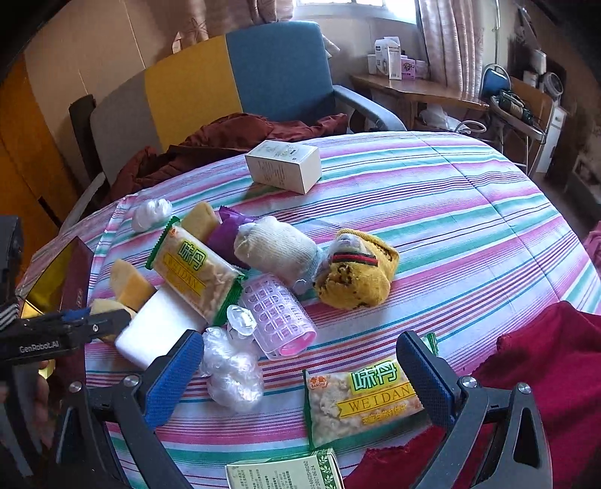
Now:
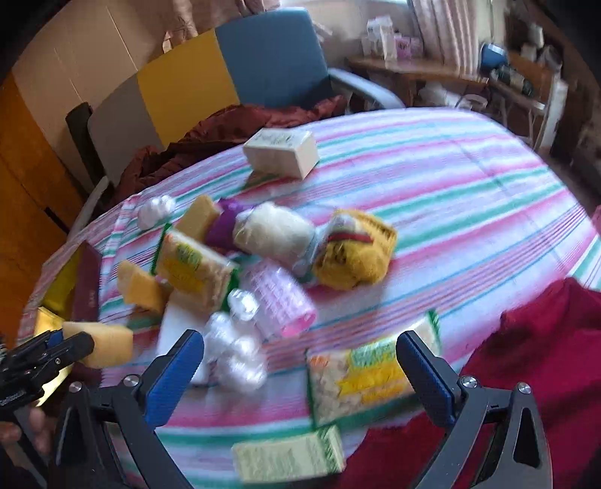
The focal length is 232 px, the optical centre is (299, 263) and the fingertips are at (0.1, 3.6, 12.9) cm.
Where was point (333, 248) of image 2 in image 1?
[338, 267]
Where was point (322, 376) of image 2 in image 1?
[321, 397]
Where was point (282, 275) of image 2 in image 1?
[283, 292]
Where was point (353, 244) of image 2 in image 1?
[359, 264]
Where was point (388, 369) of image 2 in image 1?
[389, 391]
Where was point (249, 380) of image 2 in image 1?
[245, 397]
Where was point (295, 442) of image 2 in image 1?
[292, 463]
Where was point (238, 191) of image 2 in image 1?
[238, 201]
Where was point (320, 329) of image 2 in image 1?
[320, 349]
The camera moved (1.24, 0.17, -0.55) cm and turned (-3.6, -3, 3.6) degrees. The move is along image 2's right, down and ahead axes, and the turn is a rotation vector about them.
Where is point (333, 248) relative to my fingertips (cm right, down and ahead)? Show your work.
Match in image 1: (338, 267)
Lens distortion: small
Corrected for the turn = (338, 267) rotated by (3.6, 3, -3.6) degrees = (350, 250)
Parallax in x = 350 - 333 = 17 px
Pixels from centre = 350 - 299 = 51 px
Depth = (focal length * move right - pixels from centre * move ahead) / parallax = (232 * 1.24 - 51 * (-0.55)) / 17 = (287.68 - (-28.05)) / 17 = 315.73 / 17 = 18.6 cm
Right of the camera = (x - centre x) * depth / focal length = (333 - 299) * 18.6 / 232 = 2.7 cm
Down from the camera = (y - centre y) * depth / focal length = (248 - 263) * 18.6 / 232 = -1.2 cm
Offset = (right, down, depth) - fingertips = (2.7, -1.2, 18.6) - (0.1, 3.6, 12.9) = (2.6, -4.8, 5.7) cm
If I closed now, would that point be between the fingertips? no
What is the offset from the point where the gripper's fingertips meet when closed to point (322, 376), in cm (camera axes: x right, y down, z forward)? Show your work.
Match in image 1: (321, 397)
Lens distortion: too large to triangulate
Estimated depth ~ 14.9 cm
Right of the camera ~ 1.6 cm
Down from the camera ~ 8.0 cm
Offset = (right, down, depth) - fingertips = (1.6, 8.0, 14.9) - (0.1, 3.6, 12.9) = (1.5, 4.4, 2.0) cm
If I closed now, would that point be between the fingertips? no
